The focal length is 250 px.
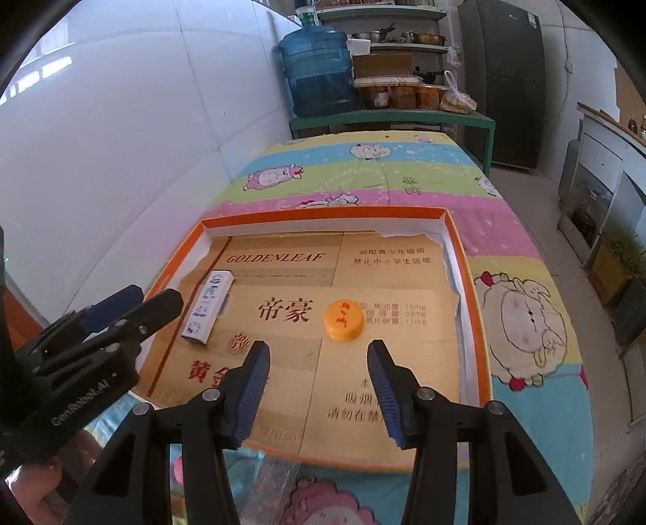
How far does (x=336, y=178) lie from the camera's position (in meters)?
0.38

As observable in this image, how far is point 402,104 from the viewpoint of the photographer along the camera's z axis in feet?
2.44

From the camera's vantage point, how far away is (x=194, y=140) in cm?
36.2

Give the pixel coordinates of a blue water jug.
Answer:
(319,69)

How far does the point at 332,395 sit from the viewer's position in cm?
15.7

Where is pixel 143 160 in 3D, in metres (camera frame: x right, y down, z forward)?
(-0.260, -0.179, 0.262)

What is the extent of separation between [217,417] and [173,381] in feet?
0.51

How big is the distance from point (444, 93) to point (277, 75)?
0.66m

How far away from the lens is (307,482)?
0.12 metres

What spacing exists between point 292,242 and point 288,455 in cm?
21.7

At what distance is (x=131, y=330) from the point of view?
9.9 cm

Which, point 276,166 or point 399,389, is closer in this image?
point 399,389

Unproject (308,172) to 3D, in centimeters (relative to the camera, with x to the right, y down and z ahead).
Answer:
(-2.1, -19.9, 42.0)

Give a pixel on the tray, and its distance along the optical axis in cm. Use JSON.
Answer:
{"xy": [323, 213], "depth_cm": 26.2}

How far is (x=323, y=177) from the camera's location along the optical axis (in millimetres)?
392

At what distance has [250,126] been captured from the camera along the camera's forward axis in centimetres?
55.0

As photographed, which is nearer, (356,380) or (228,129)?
(356,380)

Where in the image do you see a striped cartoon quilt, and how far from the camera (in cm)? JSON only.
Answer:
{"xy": [376, 170], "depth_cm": 38.4}

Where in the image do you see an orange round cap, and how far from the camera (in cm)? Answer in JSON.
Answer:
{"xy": [343, 321], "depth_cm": 17.9}

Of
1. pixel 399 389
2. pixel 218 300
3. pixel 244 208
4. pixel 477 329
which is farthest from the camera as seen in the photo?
pixel 244 208

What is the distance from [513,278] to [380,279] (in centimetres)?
14.1
